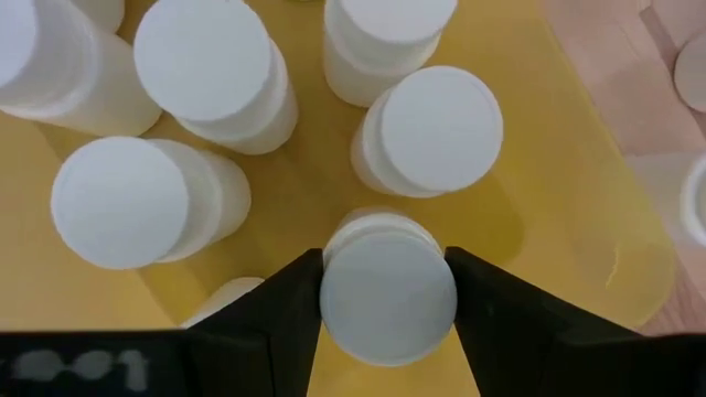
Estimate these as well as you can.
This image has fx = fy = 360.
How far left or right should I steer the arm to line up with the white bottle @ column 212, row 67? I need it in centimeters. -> left 4.8 centimeters
